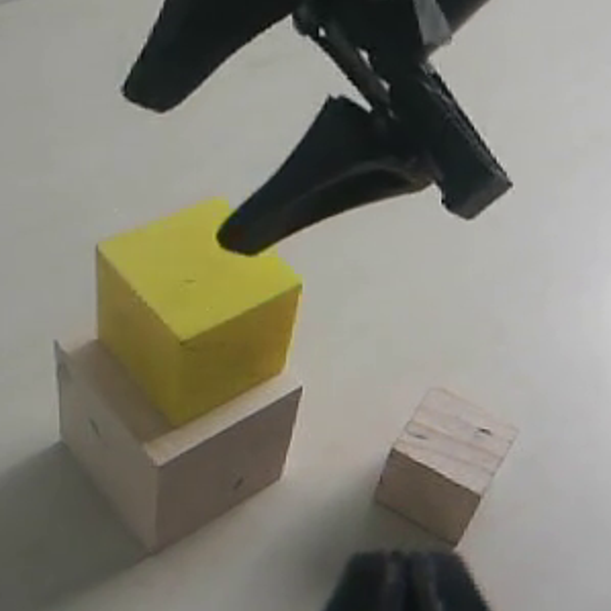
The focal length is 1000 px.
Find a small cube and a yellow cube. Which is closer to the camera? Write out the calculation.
Small cube: pixel (446, 456), depth ≈ 47.8 cm
Yellow cube: pixel (197, 317), depth ≈ 38.3 cm
Depths: 38.3 < 47.8
Closer to the camera: yellow cube
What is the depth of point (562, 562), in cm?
51.5
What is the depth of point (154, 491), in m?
0.426
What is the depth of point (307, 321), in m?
0.583
